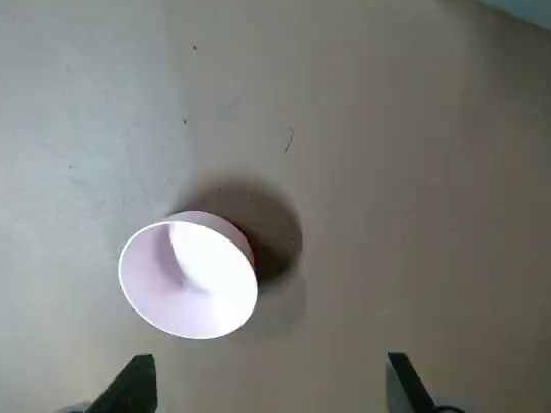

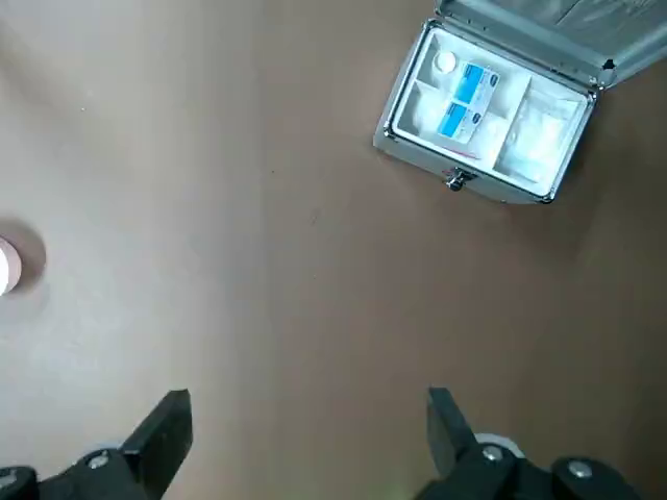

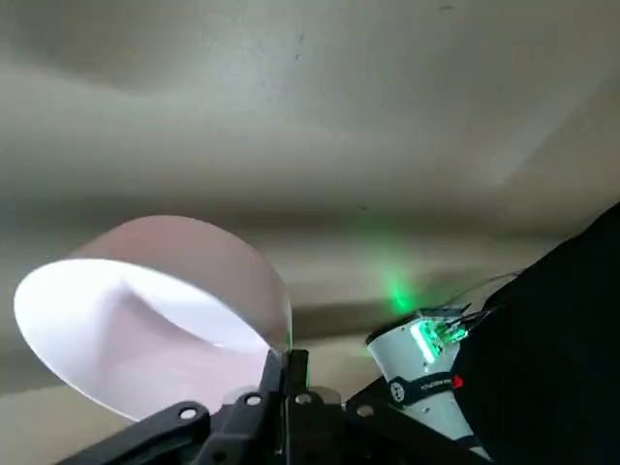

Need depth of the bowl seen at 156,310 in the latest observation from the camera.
20.9 centimeters.

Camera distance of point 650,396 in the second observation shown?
70.8 centimeters.

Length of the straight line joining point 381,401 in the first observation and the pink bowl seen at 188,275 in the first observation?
26.6 centimeters.

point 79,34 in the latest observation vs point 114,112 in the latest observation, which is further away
Point 114,112 in the latest observation.

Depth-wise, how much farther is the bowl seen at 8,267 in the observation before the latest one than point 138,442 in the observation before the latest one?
48.7 centimeters.

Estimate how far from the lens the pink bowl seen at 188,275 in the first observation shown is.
40.0 centimeters.

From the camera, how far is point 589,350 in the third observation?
61.9 centimeters.

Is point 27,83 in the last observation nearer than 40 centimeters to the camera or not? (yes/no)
Yes.

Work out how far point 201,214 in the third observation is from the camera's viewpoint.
34.2 centimeters.

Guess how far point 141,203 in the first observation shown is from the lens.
37.1 centimeters.

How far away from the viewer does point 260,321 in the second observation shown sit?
65.9 centimeters.

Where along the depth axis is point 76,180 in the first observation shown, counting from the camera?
36.8 centimeters.

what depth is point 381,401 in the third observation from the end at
44.2 centimeters.

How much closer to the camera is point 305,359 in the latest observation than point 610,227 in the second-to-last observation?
53.1 centimeters.

